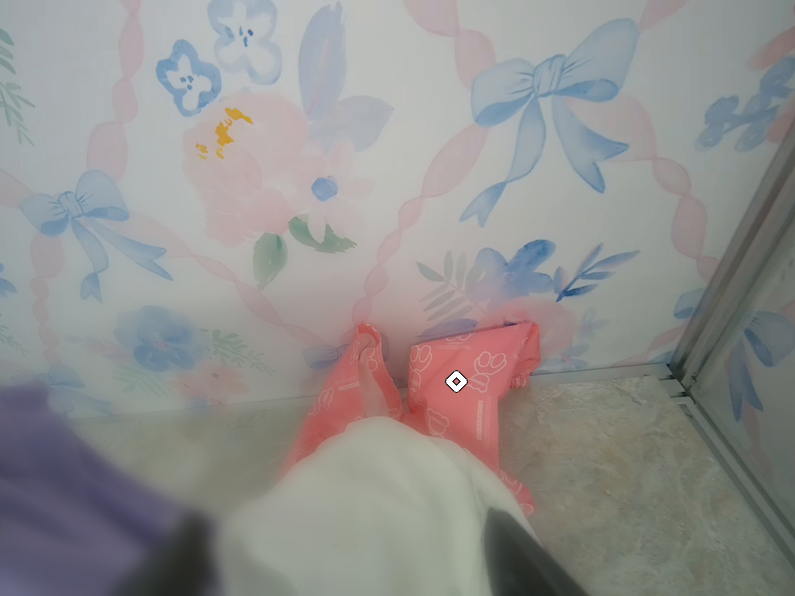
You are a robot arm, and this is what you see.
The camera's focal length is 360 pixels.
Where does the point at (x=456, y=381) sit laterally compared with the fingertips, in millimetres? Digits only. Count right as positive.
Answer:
146
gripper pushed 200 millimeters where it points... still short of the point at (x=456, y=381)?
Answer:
yes
